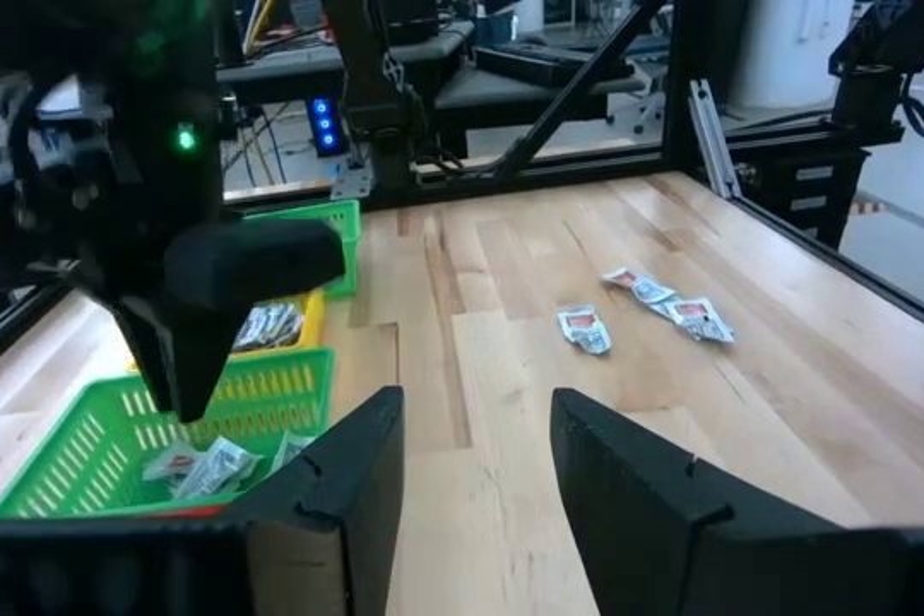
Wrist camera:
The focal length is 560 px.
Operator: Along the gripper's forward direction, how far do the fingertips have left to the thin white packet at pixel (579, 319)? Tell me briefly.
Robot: Something like 31.2 cm.
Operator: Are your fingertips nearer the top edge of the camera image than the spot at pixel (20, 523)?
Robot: Yes.
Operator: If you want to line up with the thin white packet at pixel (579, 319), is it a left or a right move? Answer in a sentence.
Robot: For the thin white packet at pixel (579, 319), it's right.
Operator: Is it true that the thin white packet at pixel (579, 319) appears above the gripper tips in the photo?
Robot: Yes.
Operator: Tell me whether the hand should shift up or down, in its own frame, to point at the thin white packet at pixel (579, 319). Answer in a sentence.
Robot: For pointing at the thin white packet at pixel (579, 319), the required vertical shift in gripper coordinates is down.
